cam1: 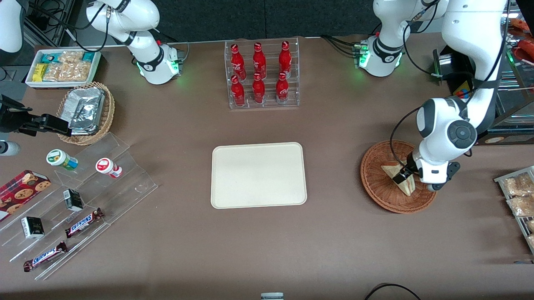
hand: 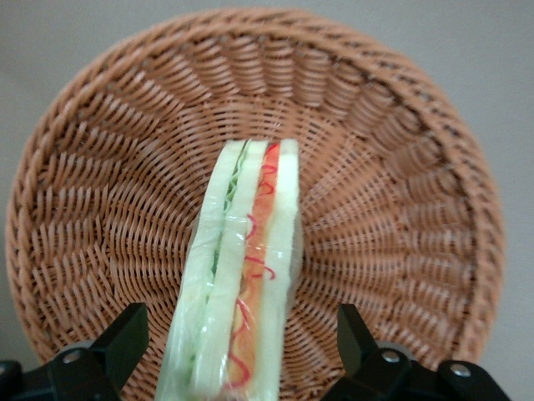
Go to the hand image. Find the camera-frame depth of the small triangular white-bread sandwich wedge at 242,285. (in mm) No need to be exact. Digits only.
141

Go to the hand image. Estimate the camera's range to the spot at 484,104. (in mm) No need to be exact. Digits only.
221

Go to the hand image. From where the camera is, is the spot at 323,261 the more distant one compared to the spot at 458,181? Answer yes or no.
Yes

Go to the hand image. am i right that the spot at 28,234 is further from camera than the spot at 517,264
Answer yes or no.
No

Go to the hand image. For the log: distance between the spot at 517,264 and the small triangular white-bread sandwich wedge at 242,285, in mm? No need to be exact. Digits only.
220

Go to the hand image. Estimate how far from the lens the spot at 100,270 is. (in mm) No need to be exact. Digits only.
235

